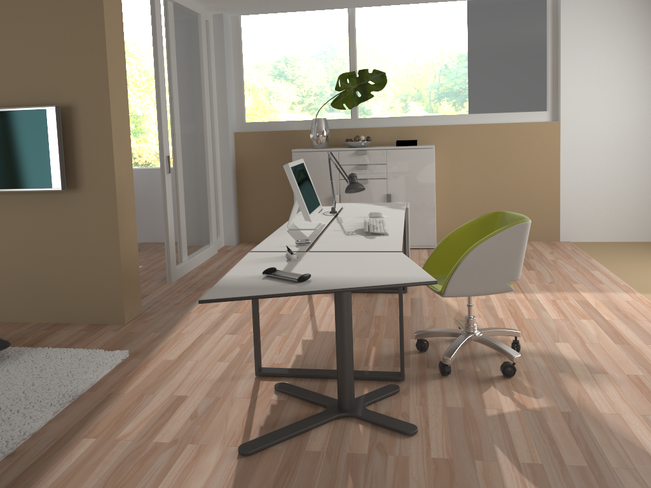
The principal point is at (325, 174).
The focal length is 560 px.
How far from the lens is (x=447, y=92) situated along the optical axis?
623cm

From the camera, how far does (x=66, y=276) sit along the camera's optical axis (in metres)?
3.97

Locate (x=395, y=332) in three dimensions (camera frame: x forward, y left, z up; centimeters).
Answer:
(360, -45, -102)

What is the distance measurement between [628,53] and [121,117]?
5017mm

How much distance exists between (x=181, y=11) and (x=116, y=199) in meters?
2.27

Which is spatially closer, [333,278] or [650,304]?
[333,278]

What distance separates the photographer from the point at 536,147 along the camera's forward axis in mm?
6029

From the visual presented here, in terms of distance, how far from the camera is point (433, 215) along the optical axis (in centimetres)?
589

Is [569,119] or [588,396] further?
[569,119]

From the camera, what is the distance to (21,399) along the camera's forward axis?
2783 millimetres

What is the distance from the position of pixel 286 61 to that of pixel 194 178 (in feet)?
6.02

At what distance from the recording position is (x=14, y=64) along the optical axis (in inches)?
153

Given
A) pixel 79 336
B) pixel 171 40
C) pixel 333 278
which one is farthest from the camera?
pixel 171 40

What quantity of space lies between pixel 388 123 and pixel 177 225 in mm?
2622

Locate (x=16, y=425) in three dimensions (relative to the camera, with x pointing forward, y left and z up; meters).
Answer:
(2.55, 1.41, -1.14)

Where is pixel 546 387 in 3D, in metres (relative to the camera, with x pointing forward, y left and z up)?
(2.80, -1.11, -1.06)

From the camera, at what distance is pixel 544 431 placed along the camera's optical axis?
2.41 m

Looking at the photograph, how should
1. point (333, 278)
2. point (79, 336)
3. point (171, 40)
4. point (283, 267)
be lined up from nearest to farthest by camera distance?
point (333, 278) < point (283, 267) < point (79, 336) < point (171, 40)

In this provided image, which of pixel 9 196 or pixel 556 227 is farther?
pixel 556 227

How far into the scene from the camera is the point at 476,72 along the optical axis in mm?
6158

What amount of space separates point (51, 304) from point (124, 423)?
69.3 inches

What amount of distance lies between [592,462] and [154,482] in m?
1.70

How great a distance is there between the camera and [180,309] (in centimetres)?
423
